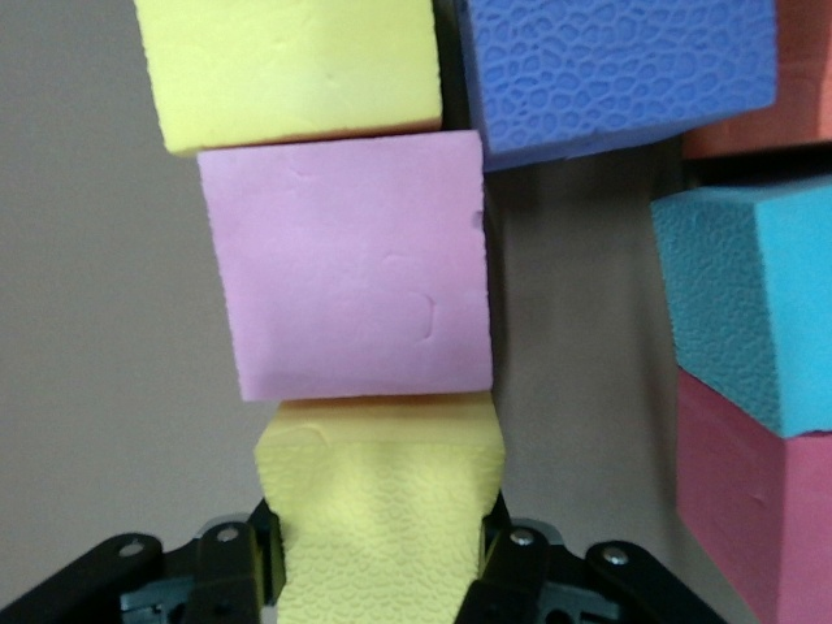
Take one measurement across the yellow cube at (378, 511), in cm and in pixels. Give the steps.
True size ≈ 5.2 cm
Edges: (277, 516), (491, 507)
Size in pixels = sqrt((491 - 277)^2 + (516 - 507)^2) = 214 px
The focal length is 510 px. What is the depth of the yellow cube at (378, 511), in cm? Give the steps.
Distance = focal length * true size / size in pixels = 510 * 5.2 / 214 = 12.4 cm
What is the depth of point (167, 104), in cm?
10.8
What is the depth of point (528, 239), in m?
0.170
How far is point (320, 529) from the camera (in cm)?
12.1
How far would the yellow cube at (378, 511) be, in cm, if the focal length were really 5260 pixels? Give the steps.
Distance = focal length * true size / size in pixels = 5260 * 5.2 / 214 = 127.8 cm
